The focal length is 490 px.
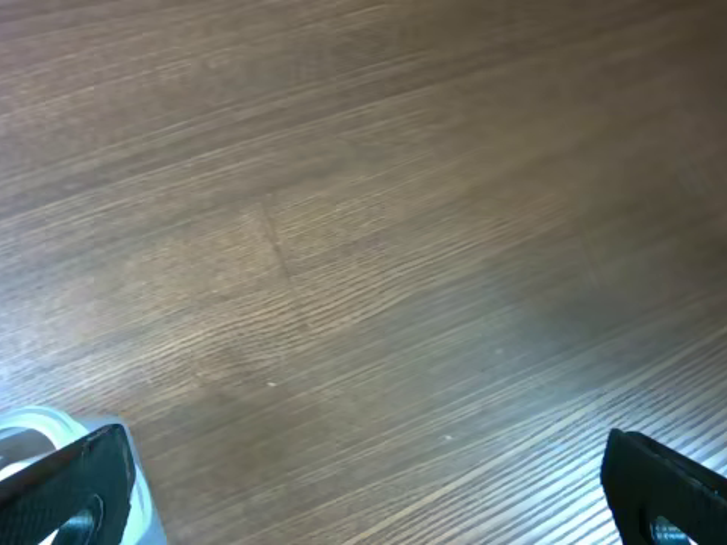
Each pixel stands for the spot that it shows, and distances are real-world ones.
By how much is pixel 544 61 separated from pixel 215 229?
0.287 m

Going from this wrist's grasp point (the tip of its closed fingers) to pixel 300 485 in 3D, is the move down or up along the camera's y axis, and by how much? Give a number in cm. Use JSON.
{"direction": "down", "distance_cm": 9.8}

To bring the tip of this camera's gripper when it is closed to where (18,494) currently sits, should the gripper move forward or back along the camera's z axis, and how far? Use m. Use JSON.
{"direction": "back", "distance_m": 0.028}

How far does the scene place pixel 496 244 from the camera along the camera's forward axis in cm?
35.2

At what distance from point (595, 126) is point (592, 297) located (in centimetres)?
13.8

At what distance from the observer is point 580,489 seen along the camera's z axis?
32.8 cm

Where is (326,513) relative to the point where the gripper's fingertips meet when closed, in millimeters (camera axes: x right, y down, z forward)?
(-26, 115, 210)

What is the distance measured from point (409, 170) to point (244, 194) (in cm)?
11.7

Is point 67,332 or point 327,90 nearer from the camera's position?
point 67,332

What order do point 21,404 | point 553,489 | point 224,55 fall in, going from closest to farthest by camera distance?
point 21,404 < point 553,489 < point 224,55

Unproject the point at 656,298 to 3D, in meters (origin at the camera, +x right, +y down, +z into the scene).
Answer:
(0.221, 0.020, 0.361)

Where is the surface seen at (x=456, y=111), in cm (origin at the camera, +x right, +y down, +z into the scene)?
(7.1, -12.2, 36.8)

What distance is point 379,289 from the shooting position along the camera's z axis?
33.5cm

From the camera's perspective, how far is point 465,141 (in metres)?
0.365

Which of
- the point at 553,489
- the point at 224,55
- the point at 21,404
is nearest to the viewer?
the point at 21,404

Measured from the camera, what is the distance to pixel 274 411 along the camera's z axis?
1.025 feet

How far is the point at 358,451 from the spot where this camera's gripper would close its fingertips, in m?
0.234

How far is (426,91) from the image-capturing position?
36.9cm

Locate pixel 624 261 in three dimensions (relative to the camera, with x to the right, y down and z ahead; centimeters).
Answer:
(19.8, -0.9, 36.3)

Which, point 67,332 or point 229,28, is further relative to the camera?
point 229,28

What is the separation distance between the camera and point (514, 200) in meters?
0.361

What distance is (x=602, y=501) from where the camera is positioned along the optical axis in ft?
1.077

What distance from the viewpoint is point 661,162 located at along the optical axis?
383mm

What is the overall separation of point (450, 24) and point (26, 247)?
1.113 ft

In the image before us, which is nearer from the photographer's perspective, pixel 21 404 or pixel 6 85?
pixel 21 404

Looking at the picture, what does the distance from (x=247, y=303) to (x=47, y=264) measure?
0.411 ft

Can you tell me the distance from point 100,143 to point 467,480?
32.9 cm
